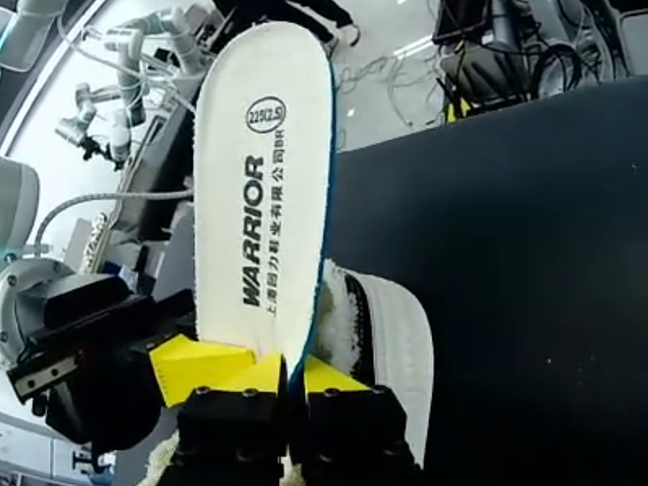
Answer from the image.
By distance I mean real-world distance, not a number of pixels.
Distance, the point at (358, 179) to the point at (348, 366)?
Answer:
about 6.1 inches
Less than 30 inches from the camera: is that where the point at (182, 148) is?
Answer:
nope
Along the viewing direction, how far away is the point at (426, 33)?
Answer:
about 58.2 inches
